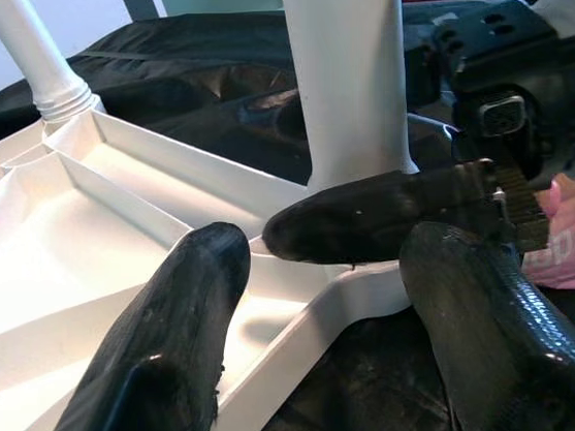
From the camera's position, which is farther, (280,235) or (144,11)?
(144,11)

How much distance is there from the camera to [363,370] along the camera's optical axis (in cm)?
15.3

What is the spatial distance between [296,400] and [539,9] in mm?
144

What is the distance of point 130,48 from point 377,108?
1.609 feet

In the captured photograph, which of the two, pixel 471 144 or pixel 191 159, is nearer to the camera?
pixel 471 144

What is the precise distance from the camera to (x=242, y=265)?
99mm

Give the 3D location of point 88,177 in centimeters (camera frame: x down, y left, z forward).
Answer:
(-2.4, 12.6, 26.5)

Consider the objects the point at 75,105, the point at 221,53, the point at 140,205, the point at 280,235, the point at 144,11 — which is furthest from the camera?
the point at 144,11

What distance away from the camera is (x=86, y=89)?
33.6cm

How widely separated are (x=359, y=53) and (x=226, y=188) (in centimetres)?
12.9

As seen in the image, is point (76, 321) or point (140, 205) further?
point (140, 205)

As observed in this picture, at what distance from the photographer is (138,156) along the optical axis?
29.1 centimetres

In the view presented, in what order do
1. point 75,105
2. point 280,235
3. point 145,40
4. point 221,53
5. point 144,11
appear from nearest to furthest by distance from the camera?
point 280,235
point 75,105
point 221,53
point 145,40
point 144,11

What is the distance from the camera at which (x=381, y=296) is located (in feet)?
0.51

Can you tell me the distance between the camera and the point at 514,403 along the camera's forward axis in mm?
61

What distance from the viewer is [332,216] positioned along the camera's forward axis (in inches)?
4.83

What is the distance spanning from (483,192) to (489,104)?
0.076 ft

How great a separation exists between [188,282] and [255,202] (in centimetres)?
14.2

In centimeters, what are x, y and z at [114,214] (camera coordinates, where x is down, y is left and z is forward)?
(-0.1, 10.3, 25.0)

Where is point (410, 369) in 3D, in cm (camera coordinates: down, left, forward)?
(5.5, -4.4, 15.0)

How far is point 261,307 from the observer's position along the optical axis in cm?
16.6

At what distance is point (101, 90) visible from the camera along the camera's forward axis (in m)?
0.38

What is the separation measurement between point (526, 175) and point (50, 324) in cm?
18.0
